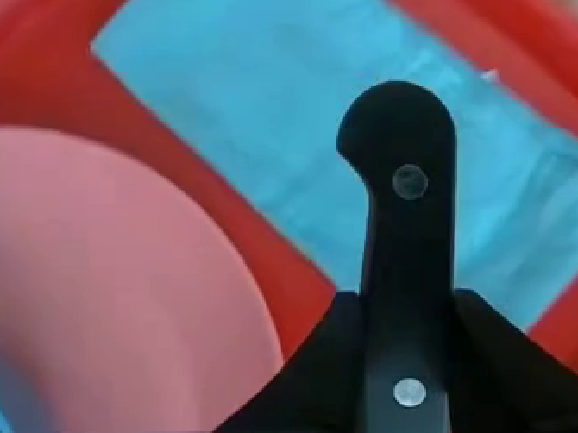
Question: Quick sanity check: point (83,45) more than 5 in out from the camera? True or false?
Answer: True.

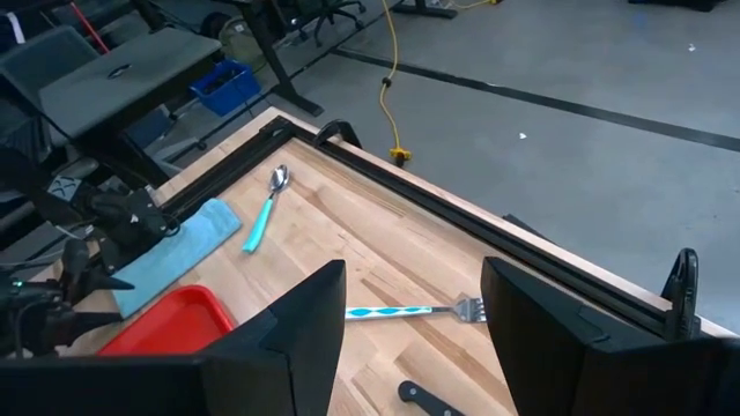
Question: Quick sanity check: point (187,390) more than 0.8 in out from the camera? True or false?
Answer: True.

